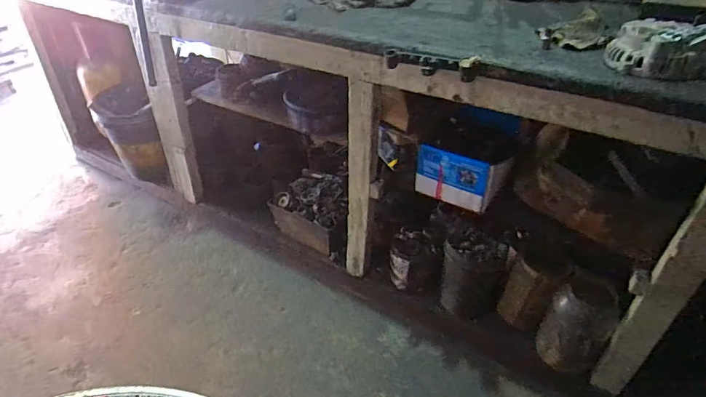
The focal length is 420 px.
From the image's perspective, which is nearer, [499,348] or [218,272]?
[499,348]

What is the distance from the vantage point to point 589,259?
960mm

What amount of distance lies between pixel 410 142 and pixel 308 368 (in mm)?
695

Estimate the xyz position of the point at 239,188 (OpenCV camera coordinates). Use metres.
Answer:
(-0.464, -0.040, 1.732)

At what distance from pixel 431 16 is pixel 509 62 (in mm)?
332

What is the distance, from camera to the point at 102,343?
1.257 m

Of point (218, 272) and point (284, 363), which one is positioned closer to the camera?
point (284, 363)

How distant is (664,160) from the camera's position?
2.525ft

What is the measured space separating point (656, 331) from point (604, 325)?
0.385 ft

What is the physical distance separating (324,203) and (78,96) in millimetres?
1357

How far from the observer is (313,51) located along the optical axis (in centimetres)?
102.1

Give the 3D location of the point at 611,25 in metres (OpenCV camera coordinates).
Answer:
(0.521, -0.351, 0.855)

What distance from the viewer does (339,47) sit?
3.169 feet

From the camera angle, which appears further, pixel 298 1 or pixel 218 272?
pixel 218 272

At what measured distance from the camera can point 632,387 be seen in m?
0.970

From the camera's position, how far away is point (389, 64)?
2.867ft

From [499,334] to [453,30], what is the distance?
0.824 m

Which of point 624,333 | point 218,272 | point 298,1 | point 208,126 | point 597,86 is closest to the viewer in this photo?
point 597,86

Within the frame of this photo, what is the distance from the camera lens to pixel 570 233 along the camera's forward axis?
96.0 centimetres

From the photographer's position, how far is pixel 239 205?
5.730 ft

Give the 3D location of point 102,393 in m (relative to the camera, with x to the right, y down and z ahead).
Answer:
(-0.307, 0.240, 0.519)

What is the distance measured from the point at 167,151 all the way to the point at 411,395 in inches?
47.30

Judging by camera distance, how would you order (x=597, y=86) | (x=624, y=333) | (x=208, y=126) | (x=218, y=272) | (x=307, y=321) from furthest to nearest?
1. (x=208, y=126)
2. (x=218, y=272)
3. (x=307, y=321)
4. (x=624, y=333)
5. (x=597, y=86)
